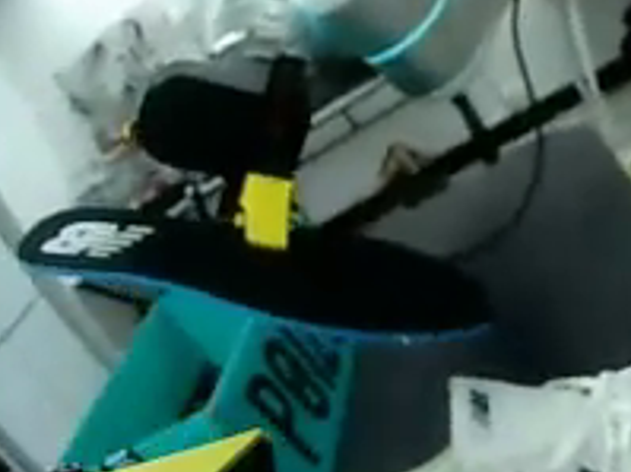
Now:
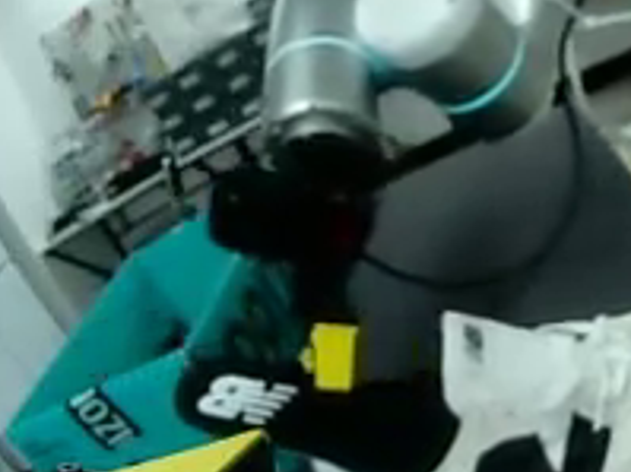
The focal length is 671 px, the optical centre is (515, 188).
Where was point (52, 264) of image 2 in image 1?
[85, 297]
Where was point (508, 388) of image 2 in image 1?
[516, 448]
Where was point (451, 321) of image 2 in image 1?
[457, 386]
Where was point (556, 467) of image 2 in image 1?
out of view
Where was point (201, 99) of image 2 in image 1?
hidden
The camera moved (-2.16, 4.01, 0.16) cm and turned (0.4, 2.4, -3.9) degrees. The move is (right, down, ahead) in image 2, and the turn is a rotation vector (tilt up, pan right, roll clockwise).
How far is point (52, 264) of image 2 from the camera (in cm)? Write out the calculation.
Same point in image 1: (85, 297)
Lens distortion: too large to triangulate
Estimated depth ≈ 311.0 cm
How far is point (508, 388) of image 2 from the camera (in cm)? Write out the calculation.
Same point in image 1: (516, 448)
Lens distortion: too large to triangulate
Estimated depth ≈ 36.3 cm
